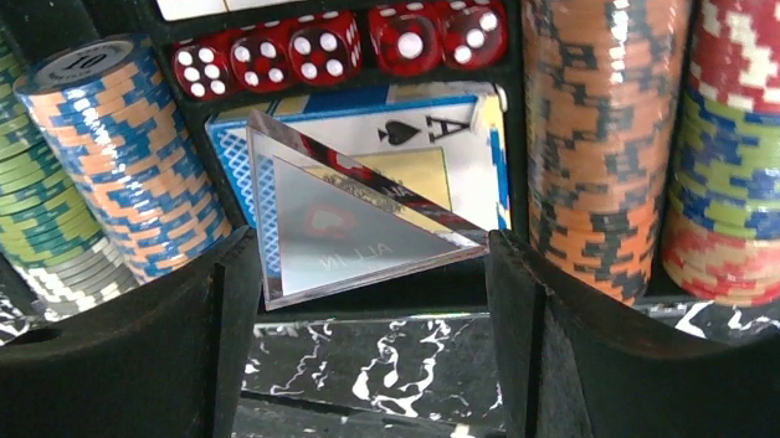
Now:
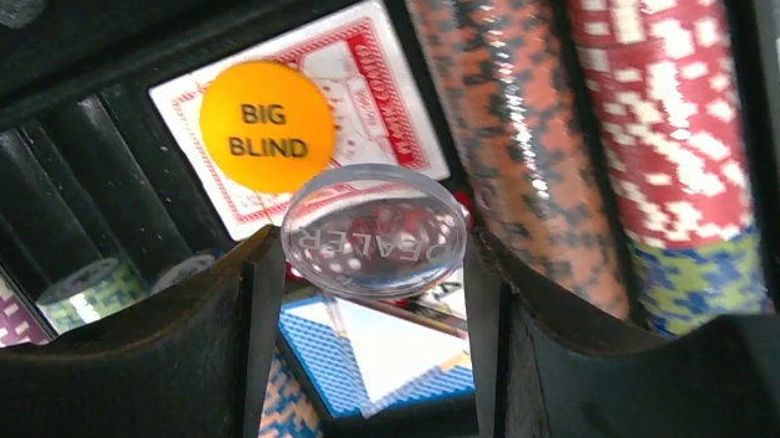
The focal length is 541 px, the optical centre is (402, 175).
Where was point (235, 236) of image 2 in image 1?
[167, 13]
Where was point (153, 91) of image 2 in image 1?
out of view
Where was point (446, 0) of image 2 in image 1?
out of view
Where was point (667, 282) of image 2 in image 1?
[734, 155]
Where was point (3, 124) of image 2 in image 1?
out of view
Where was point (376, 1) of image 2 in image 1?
out of view
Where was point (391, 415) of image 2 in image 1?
hidden
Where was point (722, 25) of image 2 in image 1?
out of view
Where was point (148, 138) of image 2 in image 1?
out of view
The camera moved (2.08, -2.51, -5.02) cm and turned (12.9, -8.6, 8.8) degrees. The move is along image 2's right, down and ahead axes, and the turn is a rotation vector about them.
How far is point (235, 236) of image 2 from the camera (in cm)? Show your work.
Match in image 1: (167, 13)
Lens distortion: small
Corrected for the turn = (167, 13) rotated by (-12.9, 8.6, -8.8) degrees = (253, 172)
Disparity in y = 172 - 236 = -64 px
Pixels from centre = 172 - 175 = -3 px
Depth = (focal length · move down - pixels from centre · move ahead) / disparity = (541 · (-2.51) - (-3) · (-5.02)) / (-64) = (-1357.91 - 15.06) / (-64) = -1372.97 / (-64) = 21.5 cm
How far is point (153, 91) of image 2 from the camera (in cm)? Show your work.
Match in image 1: out of view, so can't triangulate
Depth by eye ≈ 18.9 cm
